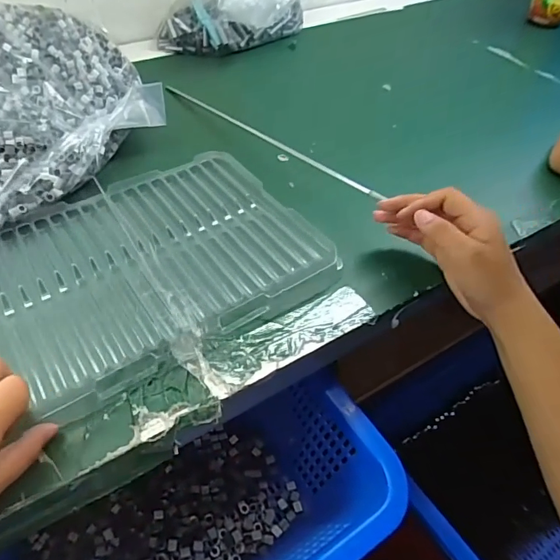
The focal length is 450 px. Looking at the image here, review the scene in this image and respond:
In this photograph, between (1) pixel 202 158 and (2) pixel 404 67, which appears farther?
(2) pixel 404 67

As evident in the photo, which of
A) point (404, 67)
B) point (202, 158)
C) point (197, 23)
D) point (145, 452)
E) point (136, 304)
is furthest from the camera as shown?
point (404, 67)

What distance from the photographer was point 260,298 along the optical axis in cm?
35.8

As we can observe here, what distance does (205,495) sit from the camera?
43.7 centimetres

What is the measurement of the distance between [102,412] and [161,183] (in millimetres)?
237

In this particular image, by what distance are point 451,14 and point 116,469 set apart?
35.92 inches

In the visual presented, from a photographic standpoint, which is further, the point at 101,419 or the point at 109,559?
the point at 109,559

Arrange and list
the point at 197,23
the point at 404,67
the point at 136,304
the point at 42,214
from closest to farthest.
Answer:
the point at 136,304 → the point at 42,214 → the point at 197,23 → the point at 404,67

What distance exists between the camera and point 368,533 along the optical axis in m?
0.344

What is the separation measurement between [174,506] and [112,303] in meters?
0.216

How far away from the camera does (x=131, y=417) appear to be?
29.2cm

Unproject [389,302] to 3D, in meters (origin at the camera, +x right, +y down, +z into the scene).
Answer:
(0.088, 0.018, 0.393)

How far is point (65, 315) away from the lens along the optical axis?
332 millimetres

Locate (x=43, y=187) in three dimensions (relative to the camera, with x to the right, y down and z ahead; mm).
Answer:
(-224, -87, 395)

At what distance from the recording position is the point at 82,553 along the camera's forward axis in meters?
0.390

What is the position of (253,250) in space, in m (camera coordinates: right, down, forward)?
(-0.026, -0.027, 0.397)

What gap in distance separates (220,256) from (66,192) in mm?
170

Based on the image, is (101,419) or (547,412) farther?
(547,412)

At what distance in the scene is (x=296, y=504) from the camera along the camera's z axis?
0.457 m

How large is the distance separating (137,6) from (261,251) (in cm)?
49.0

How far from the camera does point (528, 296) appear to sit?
14.32 inches

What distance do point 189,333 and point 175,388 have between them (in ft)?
0.150

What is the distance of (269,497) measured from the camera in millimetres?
457
